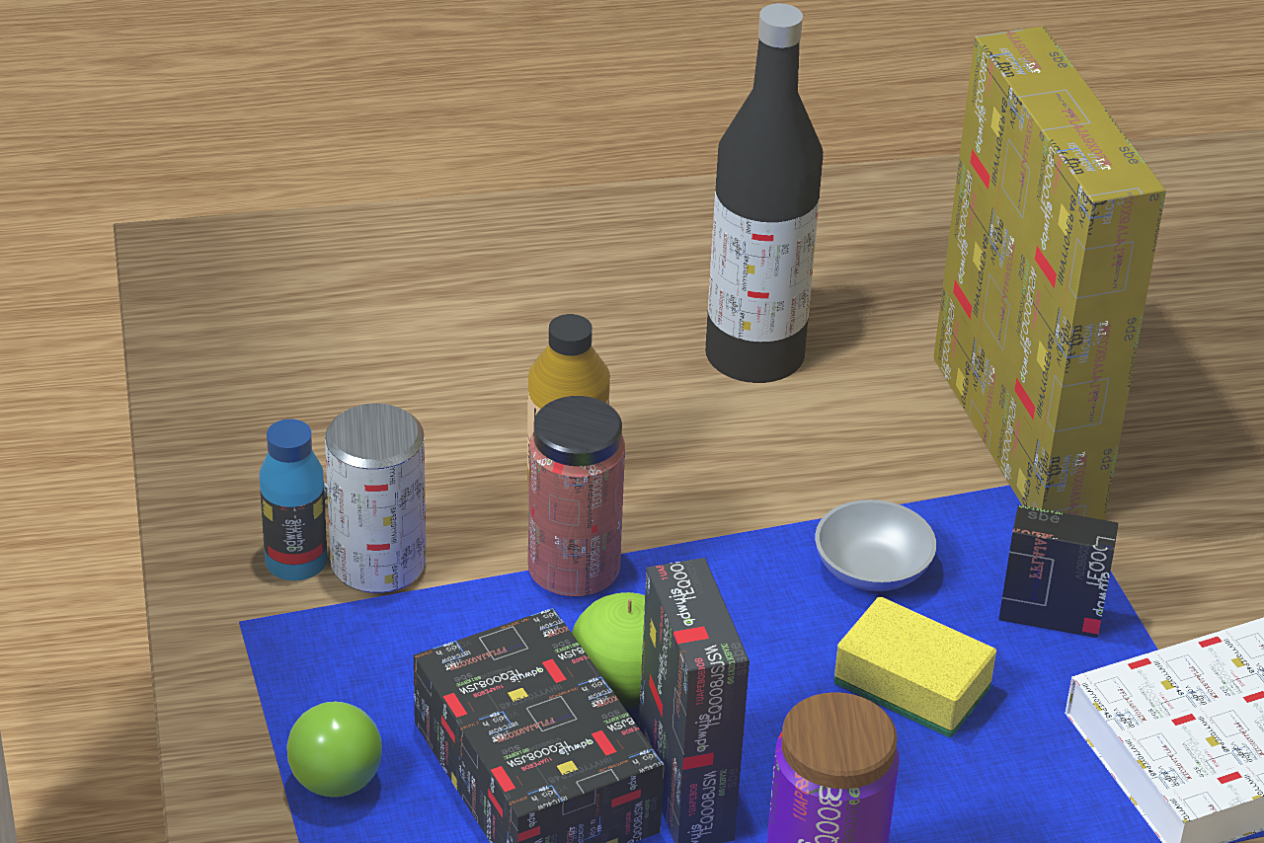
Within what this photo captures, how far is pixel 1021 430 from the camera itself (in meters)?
2.084

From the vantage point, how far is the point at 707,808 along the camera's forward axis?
72.03 inches

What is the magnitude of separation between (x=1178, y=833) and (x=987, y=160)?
0.500 m

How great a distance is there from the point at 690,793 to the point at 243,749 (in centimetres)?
30.2

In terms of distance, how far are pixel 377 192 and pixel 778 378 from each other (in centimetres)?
149.0

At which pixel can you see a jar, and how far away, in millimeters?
(576, 496), 1953 millimeters

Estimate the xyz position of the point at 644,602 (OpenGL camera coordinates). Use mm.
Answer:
(8, -118, -1919)

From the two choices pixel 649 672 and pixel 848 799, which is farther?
pixel 649 672

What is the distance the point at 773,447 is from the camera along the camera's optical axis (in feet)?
7.053

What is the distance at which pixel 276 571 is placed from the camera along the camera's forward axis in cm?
202.5

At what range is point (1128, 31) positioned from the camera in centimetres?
395.0

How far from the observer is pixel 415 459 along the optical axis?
1954 millimetres

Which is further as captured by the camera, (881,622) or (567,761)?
(881,622)

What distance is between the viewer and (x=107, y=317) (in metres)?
3.411

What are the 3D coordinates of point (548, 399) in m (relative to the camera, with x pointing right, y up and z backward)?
(-0.058, 0.015, -2.034)

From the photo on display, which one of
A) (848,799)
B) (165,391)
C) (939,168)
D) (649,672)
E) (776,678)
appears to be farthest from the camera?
(939,168)

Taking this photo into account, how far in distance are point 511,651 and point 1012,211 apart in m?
0.472

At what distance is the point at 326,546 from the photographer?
2.033 metres
